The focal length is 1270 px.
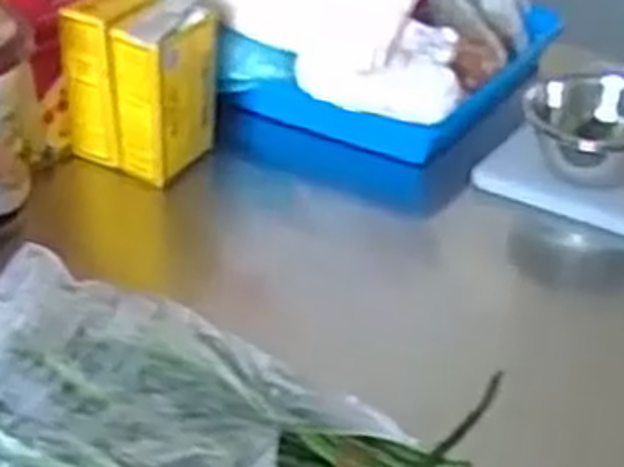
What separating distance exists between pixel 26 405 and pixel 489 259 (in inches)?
18.39

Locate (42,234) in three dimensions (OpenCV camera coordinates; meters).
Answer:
(-0.212, 0.001, 0.997)

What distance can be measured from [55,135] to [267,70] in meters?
0.17

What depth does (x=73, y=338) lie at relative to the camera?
2.156ft

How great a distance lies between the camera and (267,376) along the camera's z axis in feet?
2.18

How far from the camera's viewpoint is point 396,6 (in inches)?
37.63

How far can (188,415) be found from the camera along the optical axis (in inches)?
24.91

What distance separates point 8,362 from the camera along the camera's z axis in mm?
641

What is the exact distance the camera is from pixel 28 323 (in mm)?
664

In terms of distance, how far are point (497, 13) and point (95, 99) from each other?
357mm

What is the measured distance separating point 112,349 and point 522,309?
1.282 feet

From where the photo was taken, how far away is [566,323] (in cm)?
92.7

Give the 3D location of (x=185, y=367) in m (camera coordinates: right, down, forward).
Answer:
(-0.066, 0.069, 0.653)

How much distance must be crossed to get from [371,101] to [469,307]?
17.3 centimetres

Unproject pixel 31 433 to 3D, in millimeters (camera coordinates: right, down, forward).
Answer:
(-136, 97, 610)

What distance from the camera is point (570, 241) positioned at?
95.7cm

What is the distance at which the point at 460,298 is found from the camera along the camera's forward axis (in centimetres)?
98.8
